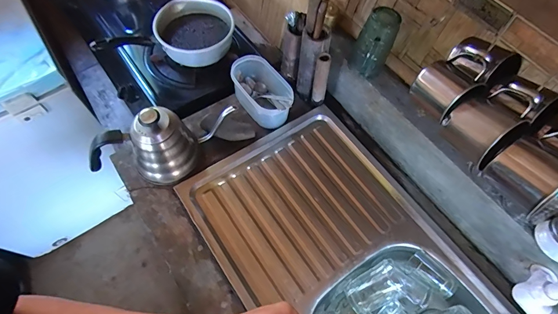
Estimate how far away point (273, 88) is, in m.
0.725
